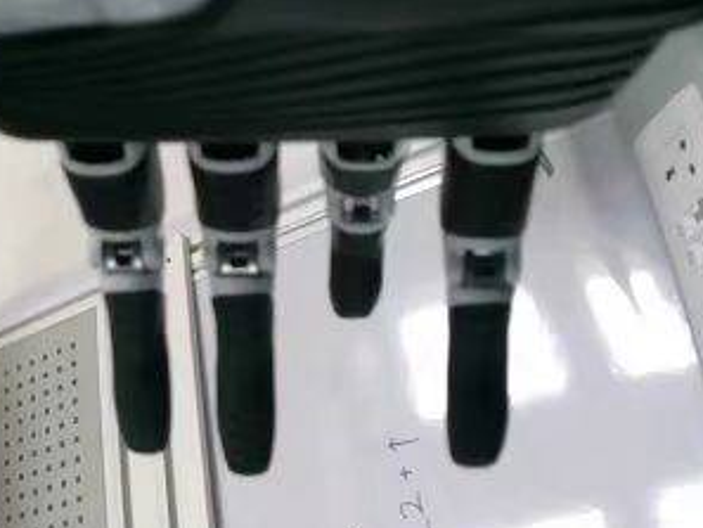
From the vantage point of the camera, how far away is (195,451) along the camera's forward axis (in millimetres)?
862

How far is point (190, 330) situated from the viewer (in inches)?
35.80

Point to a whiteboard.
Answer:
[420, 372]

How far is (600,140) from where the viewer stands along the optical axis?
723 millimetres

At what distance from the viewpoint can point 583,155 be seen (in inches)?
28.73

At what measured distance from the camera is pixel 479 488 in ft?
2.322
